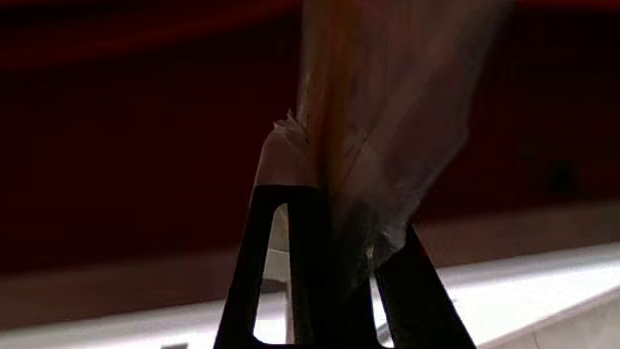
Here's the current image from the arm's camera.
Input: Estimate the camera's range to the spot at 136,331. Use cm. Reply in plain English.
Output: The camera is 21.1 centimetres from the spot at 136,331.
Input: Looking at this photo, what's the depth of the spot at 78,302, in cm? Reply in plain English.
Output: 20.7 centimetres.
Input: Please determine how far apart the spot at 78,302 and the spot at 155,283 are. Use cm. Reply in plain English.
Output: Best guess: 2.6 centimetres.
Input: How far off is the spot at 155,283 from whoever took this picture, in cm? Reply in plain English.
Output: It's about 21.6 centimetres away.
